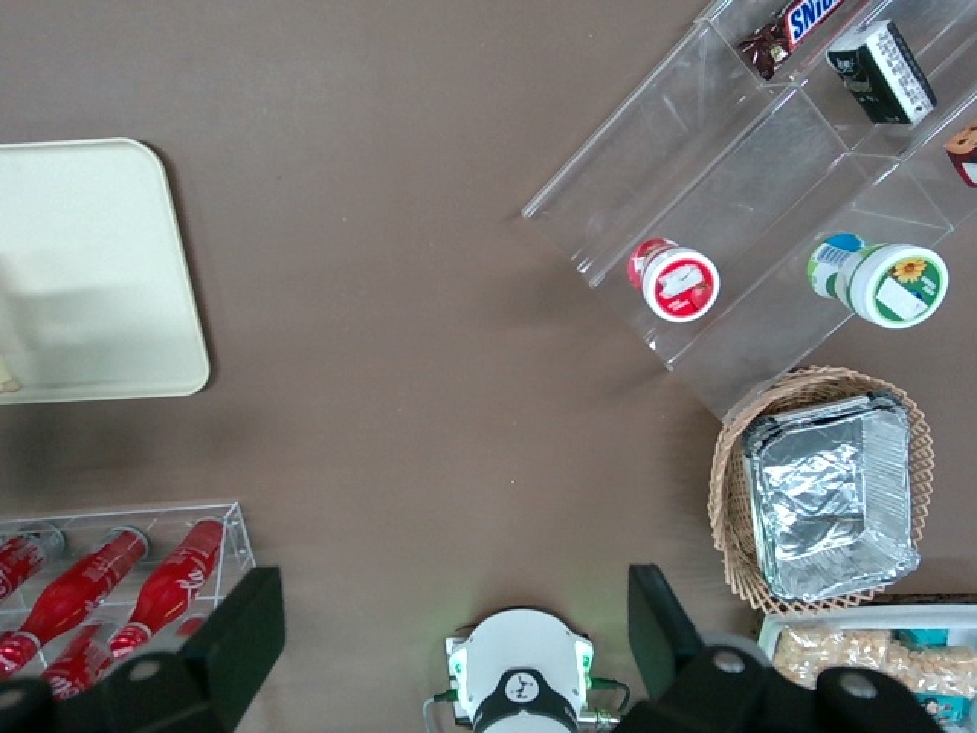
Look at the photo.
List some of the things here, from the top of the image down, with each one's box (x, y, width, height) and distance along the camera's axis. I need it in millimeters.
1. clear plastic organizer: [524, 0, 453, 417]; 572 mm
2. clear plastic bin: [524, 24, 250, 260]; 554 mm
3. white red-lidded container: [627, 238, 94, 86]; 429 mm
4. brown wicker basket: [708, 366, 226, 248]; 654 mm

